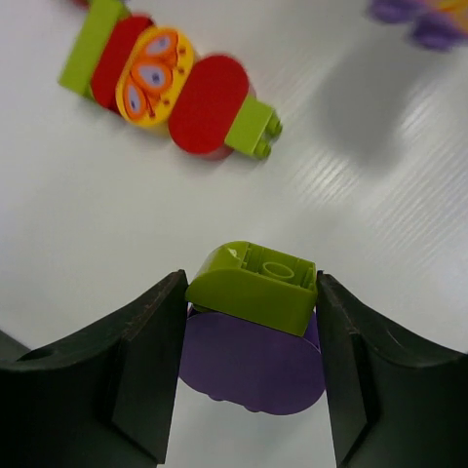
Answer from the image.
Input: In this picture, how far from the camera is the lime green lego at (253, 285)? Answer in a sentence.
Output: The estimated depth of the lime green lego at (253, 285) from the camera is 136 millimetres.
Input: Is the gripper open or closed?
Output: It is closed around an object, with its two fingers held apart by what they are gripping.
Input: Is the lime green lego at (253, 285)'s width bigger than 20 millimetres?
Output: Yep
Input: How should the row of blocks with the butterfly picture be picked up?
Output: Grip it gently across its narrow sides near the middle so the joined blocks don't come apart.
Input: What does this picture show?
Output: A black gripper holds a green and purple toy block piece above a pale surface, with a row of green, red and yellow blocks and a blurry purple and yellow piece farther away.
